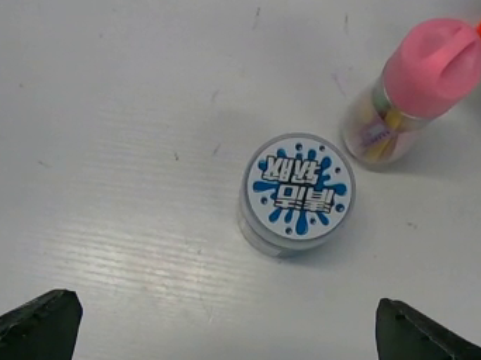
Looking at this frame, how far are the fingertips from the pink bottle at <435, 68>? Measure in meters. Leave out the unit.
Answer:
0.172
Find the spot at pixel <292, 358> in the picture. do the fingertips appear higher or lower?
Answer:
higher
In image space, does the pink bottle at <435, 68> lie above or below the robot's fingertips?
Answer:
above
